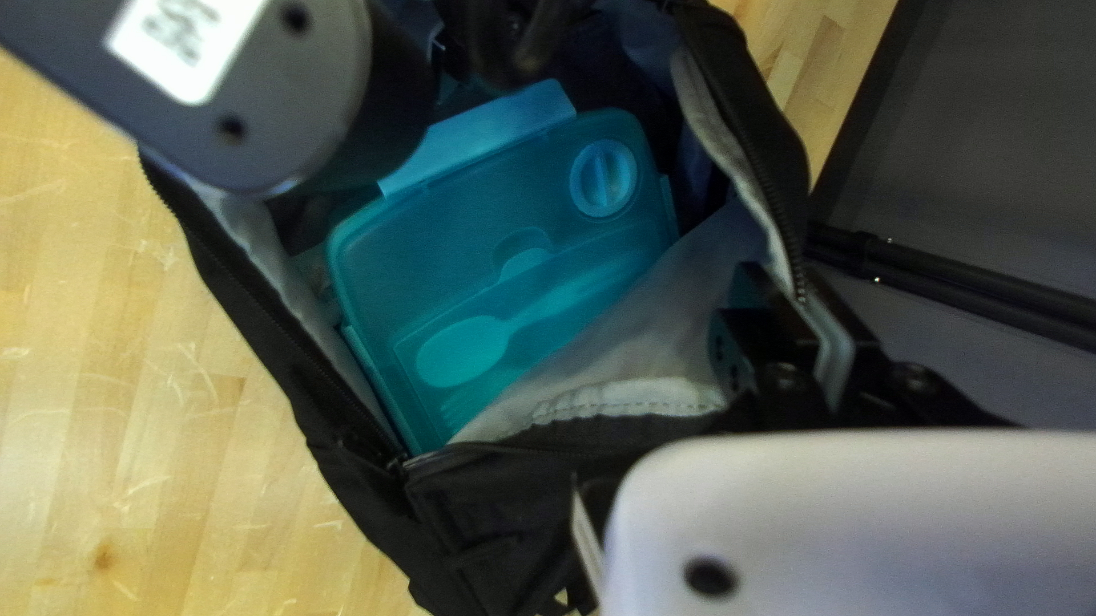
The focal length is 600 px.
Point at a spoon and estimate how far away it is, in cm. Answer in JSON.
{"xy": [462, 351], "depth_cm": 32.6}
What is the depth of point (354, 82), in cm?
8.1
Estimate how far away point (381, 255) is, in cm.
29.3
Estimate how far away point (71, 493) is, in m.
0.361
